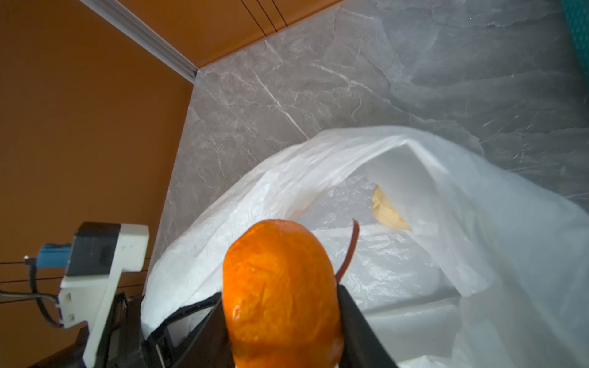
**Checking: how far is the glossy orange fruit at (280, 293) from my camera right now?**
approximately 0.067 meters

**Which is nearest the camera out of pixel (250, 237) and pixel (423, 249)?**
pixel (250, 237)

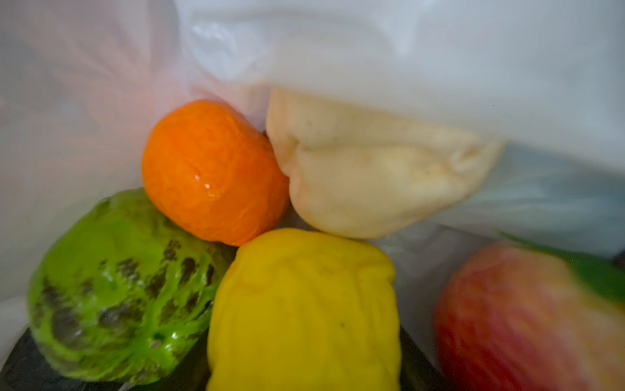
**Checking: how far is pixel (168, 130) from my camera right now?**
approximately 0.076 meters

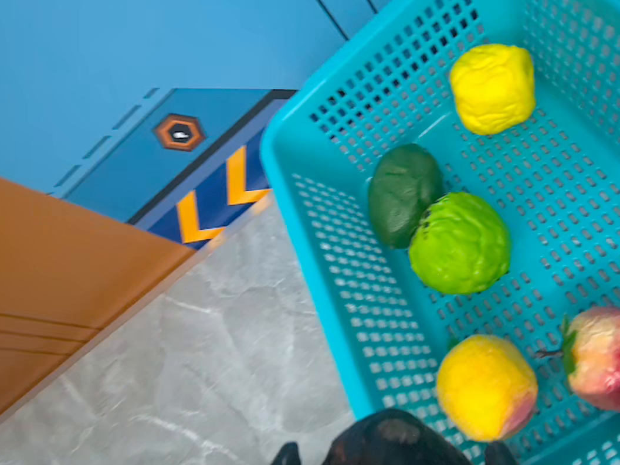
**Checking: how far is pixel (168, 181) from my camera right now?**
approximately 0.489 meters

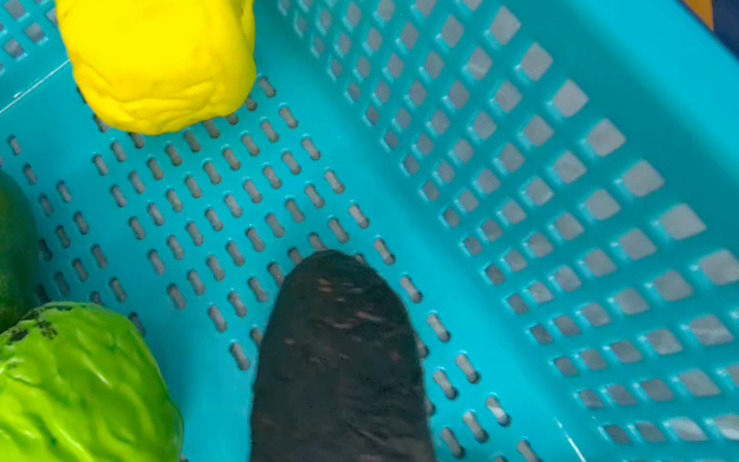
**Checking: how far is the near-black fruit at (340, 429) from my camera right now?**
approximately 0.152 meters

